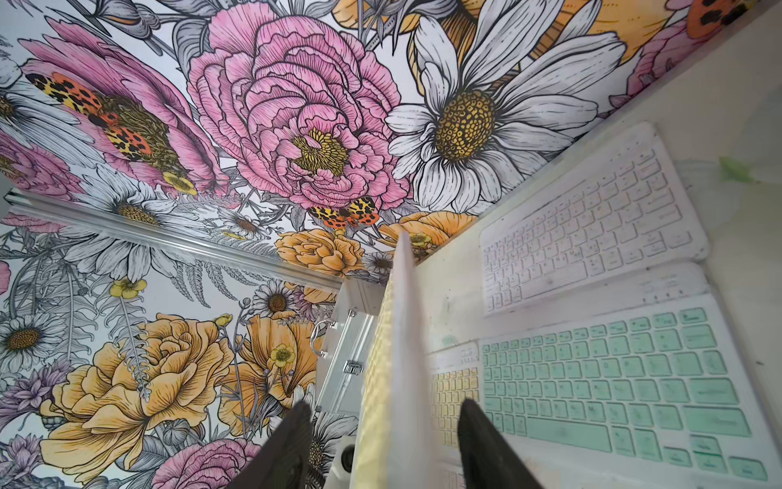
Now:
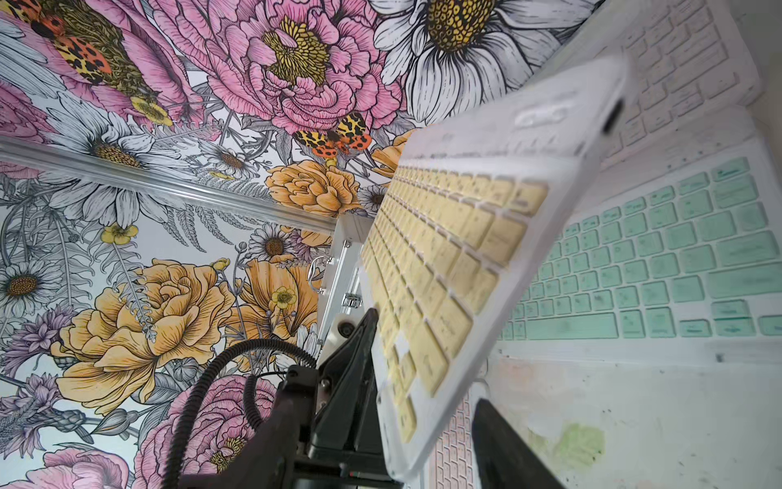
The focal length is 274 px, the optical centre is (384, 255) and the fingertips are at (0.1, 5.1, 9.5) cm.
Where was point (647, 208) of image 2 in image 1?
[628, 332]
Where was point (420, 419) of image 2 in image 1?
out of view
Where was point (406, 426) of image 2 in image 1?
out of view
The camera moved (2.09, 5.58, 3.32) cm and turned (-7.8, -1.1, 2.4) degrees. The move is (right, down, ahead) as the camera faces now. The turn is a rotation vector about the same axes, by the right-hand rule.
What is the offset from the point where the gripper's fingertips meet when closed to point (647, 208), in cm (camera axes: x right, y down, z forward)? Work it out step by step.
Match in image 1: (628, 332)
Lens distortion: small, but non-square pixels can throw off triangulation
Depth by eye ≈ 21.5 cm
Right of the camera ≈ 20.7 cm
Down from the camera ≈ -3.5 cm
Offset = (right, down, depth) - fingertips = (20.7, -3.5, 21.5) - (0.1, 5.1, 9.5) = (20.6, -8.6, 12.0) cm
Between the fingers? no
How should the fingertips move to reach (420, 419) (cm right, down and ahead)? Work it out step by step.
Match in image 1: out of view, so can't triangulate
Depth by eye ≈ 9.2 cm
Right of the camera ≈ 1.2 cm
Down from the camera ≈ 5.1 cm
Offset = (right, down, depth) - fingertips = (1.2, 5.1, 9.2) - (0.1, 5.1, 9.5) = (1.1, 0.0, -0.3) cm
Between the fingers? yes
